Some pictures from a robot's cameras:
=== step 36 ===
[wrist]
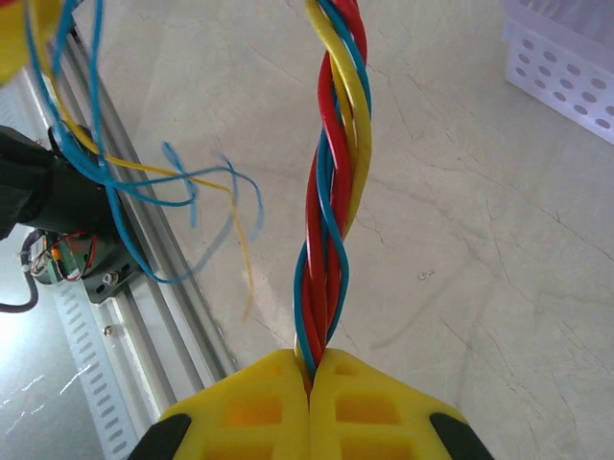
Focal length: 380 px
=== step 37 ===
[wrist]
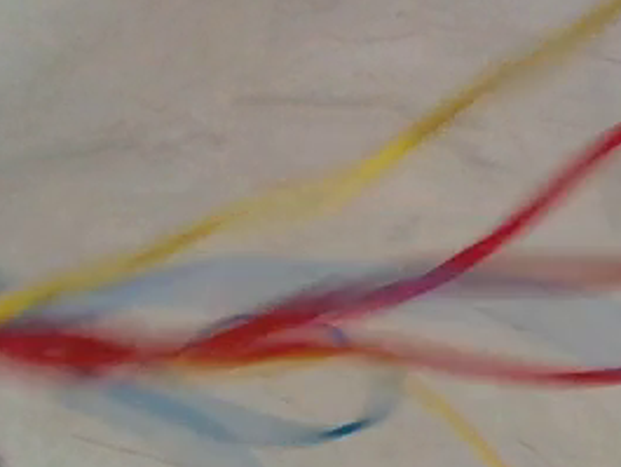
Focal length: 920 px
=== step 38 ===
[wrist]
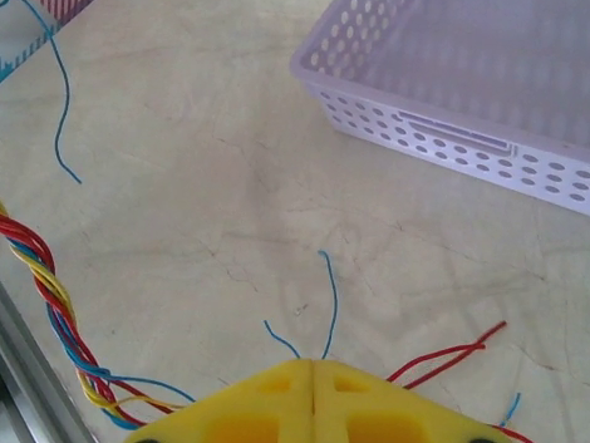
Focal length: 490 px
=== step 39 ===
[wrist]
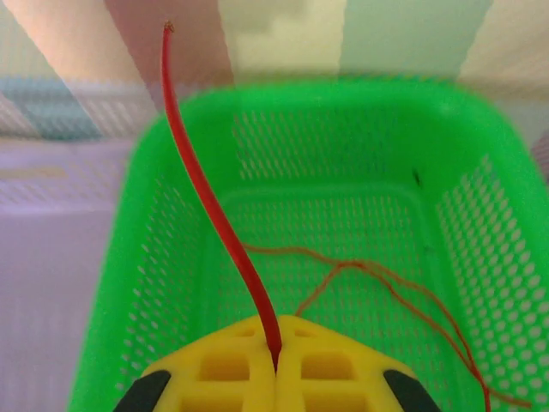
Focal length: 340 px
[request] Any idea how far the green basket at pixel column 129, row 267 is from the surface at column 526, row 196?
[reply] Roughly 24.1cm in a straight line.
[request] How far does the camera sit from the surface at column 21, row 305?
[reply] Around 29.1cm.
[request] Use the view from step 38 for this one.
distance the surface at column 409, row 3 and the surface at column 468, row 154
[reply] Estimated: 19.4cm.
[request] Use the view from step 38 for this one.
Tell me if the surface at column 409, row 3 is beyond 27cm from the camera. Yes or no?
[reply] Yes
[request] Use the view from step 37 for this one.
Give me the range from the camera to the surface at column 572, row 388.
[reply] It's roughly 28.3cm from the lens.
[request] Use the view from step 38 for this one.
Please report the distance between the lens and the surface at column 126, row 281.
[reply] About 41.0cm.
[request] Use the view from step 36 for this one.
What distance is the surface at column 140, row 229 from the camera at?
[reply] Roughly 36.7cm from the viewpoint.
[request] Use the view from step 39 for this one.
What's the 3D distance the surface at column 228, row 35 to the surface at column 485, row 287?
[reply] Approximately 25.8cm.
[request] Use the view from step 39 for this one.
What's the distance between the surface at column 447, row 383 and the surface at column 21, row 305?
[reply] The distance is about 34.6cm.
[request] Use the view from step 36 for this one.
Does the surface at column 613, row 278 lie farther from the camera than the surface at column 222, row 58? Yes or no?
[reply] No
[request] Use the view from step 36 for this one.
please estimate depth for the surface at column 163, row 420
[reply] It's 6.3cm away.
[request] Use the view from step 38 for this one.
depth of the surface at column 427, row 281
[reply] I'd estimate 32.8cm.
